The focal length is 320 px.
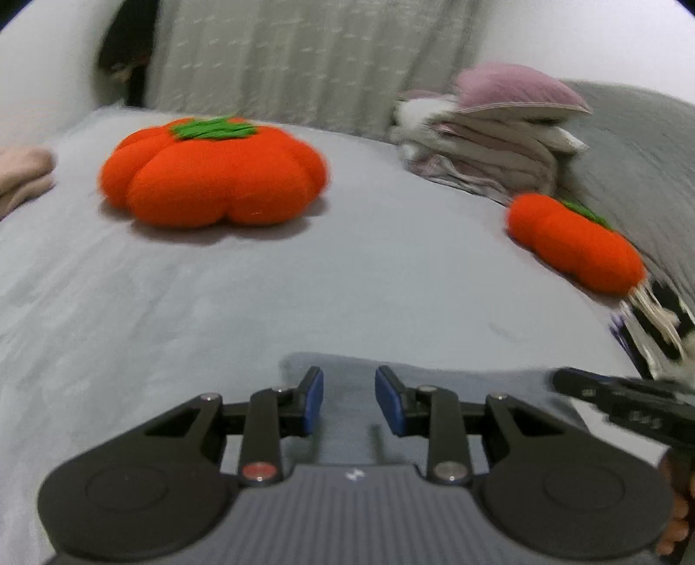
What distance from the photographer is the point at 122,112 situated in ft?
3.331

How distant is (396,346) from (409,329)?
0.113 feet

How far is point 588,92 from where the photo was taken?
2.838ft

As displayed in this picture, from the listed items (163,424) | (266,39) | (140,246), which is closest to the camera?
(163,424)

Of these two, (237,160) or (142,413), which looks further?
(237,160)

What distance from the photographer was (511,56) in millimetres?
1469

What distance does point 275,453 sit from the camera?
2.63 inches

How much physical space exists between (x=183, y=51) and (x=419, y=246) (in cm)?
240.4

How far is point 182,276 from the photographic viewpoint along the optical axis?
12.04 inches

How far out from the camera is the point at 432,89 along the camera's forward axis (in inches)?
79.92

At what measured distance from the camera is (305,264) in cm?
38.3

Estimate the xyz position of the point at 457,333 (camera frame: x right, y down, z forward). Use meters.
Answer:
(0.114, 0.038, 0.349)

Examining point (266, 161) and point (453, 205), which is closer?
point (266, 161)

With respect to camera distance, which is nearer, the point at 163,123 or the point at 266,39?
the point at 163,123

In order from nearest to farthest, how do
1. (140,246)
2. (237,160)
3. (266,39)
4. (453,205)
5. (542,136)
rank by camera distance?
(140,246)
(237,160)
(453,205)
(542,136)
(266,39)

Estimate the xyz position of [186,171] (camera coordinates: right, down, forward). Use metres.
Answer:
(-0.205, -0.154, 0.333)

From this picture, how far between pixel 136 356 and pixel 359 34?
2.426 m

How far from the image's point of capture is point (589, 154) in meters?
0.854

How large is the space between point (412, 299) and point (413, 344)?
7.8cm

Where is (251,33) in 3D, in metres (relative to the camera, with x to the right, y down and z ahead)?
(-0.722, -1.843, 1.595)

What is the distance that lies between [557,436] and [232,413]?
93 millimetres

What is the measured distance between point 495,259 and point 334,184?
1.194 ft

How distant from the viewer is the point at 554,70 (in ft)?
3.681
